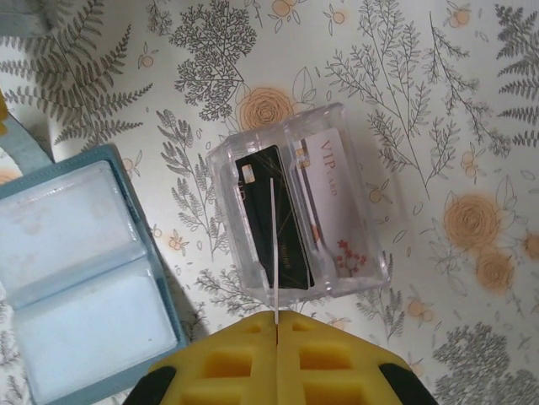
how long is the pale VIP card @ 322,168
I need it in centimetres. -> Around 8 cm.
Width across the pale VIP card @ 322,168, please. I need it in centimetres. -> Around 3 cm.
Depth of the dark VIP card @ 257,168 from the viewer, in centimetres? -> Around 20 cm.
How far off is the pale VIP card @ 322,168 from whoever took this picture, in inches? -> Around 7 in.
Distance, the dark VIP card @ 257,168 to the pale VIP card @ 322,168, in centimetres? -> Around 4 cm.
